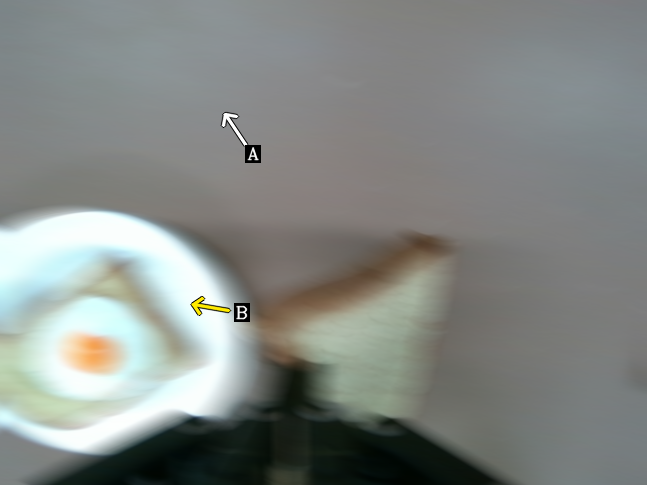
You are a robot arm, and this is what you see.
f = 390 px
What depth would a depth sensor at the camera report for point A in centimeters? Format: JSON {"value_cm": 31.8}
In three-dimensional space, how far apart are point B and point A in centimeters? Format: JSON {"value_cm": 16.6}
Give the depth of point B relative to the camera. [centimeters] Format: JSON {"value_cm": 34.7}
